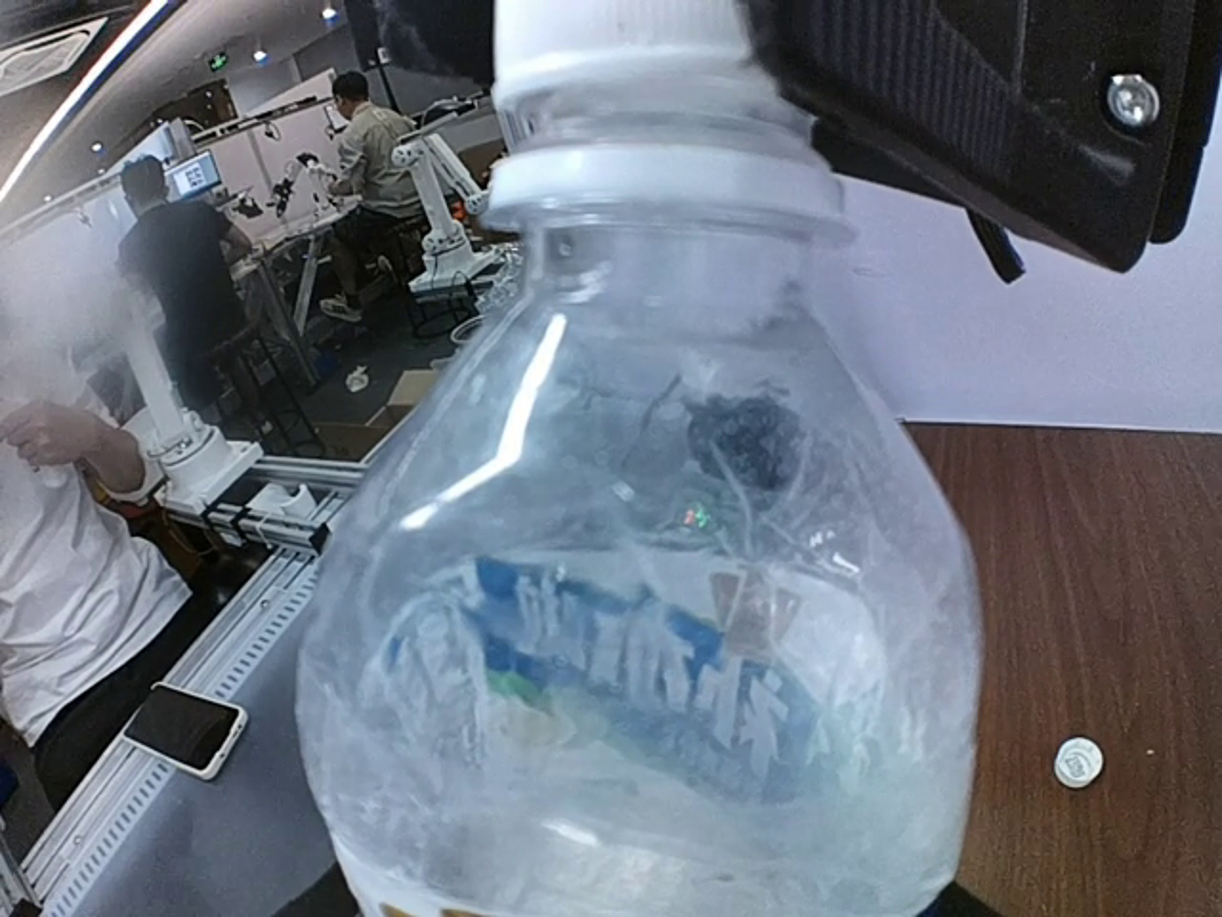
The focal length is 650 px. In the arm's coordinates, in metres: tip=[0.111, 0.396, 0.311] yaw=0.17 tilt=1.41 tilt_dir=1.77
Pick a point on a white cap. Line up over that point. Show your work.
White cap: at (1079, 759)
Spot straight below the gripper: below the image
Error right in the image ≈ 0.231 m
Error up in the image ≈ 0.105 m
Image right, in the arm's axes = (cos(yaw), sin(yaw)) = (cos(0.17), sin(0.17)) = (0.986, 0.169)
Image up, in the arm's axes = (-sin(yaw), cos(yaw)) = (-0.169, 0.986)
Move = error right × image right + error up × image up = 0.231 × (0.986, 0.169) + 0.105 × (-0.169, 0.986) = (0.210, 0.143) m
New position = tip + move = (0.111, 0.396) + (0.210, 0.143) = (0.321, 0.539) m
Length of the move = √(0.210² + 0.143²) = 0.254 m
Lined up before moving (within 0.02 m)? 0.254 ≥ 0.02, so no
